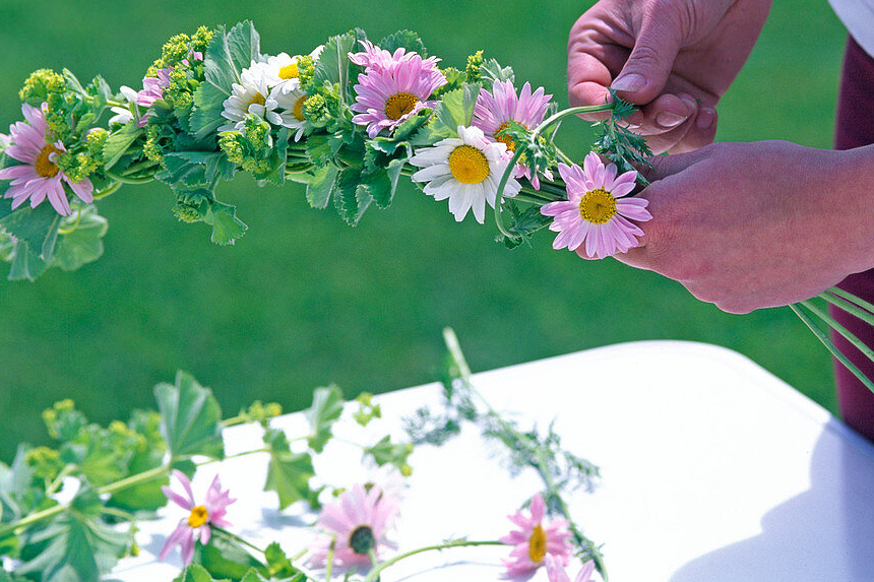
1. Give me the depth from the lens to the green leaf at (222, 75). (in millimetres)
626 mm
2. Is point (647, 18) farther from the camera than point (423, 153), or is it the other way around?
Point (647, 18)
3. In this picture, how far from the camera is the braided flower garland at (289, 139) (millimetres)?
625 mm
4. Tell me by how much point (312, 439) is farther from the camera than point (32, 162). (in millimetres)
161 mm
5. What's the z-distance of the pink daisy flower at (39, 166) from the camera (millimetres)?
639 mm
